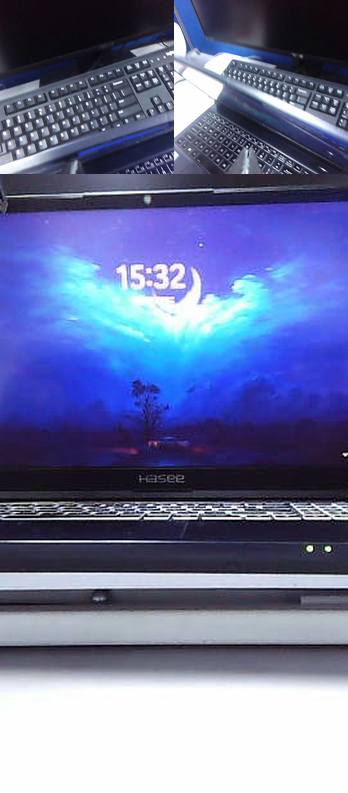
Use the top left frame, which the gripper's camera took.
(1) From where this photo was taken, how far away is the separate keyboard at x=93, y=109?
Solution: Roughly 0.366 m.
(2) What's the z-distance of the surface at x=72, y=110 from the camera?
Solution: Roughly 0.362 m.
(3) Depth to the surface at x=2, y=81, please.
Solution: Roughly 0.480 m.
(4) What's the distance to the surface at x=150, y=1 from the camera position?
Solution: Roughly 0.301 m.
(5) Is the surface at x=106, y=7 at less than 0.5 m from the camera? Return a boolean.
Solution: True
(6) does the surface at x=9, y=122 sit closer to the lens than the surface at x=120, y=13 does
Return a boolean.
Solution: False
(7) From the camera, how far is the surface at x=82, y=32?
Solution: Roughly 0.296 m.
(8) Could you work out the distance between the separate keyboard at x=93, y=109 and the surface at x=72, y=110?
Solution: Roughly 0.040 m.
